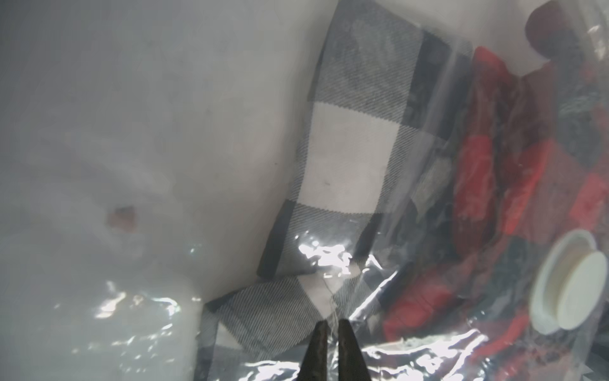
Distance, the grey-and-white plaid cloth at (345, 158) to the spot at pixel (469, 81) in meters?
0.078 m
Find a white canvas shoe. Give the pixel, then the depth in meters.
no white canvas shoe in view
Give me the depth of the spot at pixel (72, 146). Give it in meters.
0.072 m
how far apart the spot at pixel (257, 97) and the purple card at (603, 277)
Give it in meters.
not in frame
